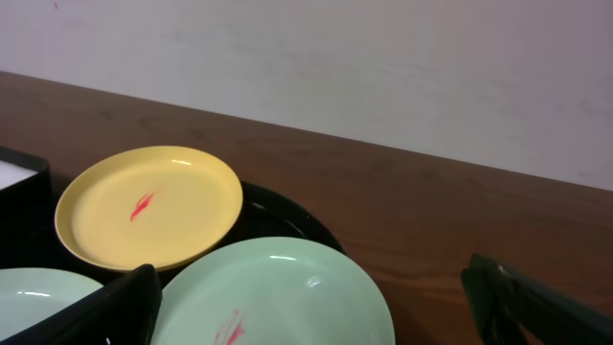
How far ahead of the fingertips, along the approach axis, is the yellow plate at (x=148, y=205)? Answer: 22.8 centimetres.
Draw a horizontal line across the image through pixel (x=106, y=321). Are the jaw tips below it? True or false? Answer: False.
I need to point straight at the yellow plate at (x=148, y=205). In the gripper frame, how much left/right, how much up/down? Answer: Left: 17.6 centimetres and down: 10.9 centimetres.
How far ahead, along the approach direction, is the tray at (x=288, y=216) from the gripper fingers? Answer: 24.8 centimetres.
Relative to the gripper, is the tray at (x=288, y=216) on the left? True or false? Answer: True.
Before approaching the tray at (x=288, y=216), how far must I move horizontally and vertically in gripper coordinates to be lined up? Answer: Left: 2.0 centimetres and down: 13.4 centimetres.
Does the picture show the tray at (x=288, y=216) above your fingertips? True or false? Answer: True.
